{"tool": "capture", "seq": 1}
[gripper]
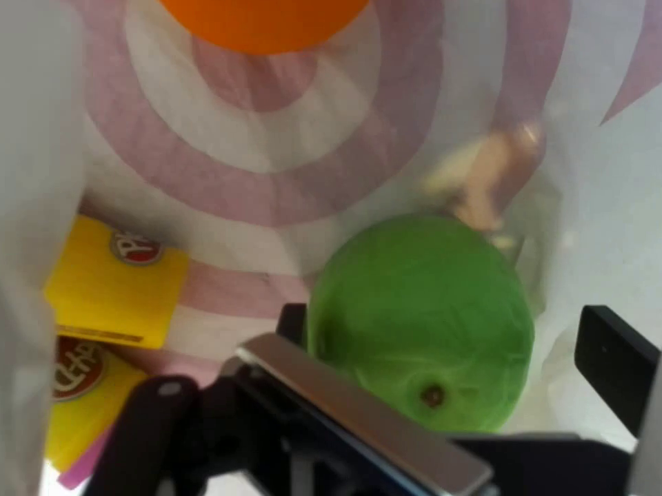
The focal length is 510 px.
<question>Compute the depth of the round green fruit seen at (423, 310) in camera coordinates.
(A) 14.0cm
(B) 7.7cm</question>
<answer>A</answer>
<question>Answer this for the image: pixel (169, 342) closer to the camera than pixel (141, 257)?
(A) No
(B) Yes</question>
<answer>A</answer>
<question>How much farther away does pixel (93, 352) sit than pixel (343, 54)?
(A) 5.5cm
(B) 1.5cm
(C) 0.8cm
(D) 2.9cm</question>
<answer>D</answer>
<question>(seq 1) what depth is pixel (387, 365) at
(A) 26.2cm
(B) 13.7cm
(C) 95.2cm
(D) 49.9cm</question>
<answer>B</answer>
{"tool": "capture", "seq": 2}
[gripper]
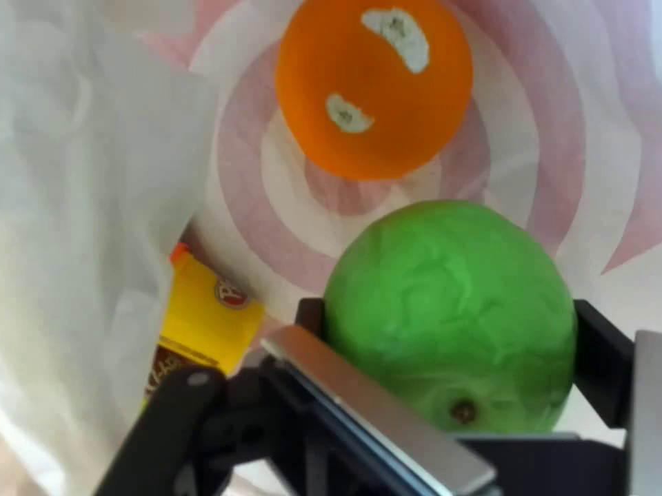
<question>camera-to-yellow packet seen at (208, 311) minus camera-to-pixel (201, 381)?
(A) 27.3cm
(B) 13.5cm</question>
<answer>B</answer>
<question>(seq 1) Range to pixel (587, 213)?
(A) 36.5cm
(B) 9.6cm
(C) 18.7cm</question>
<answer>C</answer>
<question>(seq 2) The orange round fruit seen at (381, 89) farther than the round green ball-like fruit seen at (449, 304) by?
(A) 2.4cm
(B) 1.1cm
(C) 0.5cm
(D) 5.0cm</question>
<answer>D</answer>
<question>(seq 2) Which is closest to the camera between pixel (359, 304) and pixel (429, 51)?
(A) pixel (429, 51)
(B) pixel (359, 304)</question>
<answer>B</answer>
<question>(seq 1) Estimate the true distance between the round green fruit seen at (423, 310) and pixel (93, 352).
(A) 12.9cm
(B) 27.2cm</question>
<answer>A</answer>
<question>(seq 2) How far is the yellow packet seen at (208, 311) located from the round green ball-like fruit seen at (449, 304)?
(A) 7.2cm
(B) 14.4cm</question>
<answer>B</answer>
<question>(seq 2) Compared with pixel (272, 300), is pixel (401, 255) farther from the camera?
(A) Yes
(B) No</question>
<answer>B</answer>
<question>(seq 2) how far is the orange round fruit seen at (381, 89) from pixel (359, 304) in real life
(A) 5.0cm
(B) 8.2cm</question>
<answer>B</answer>
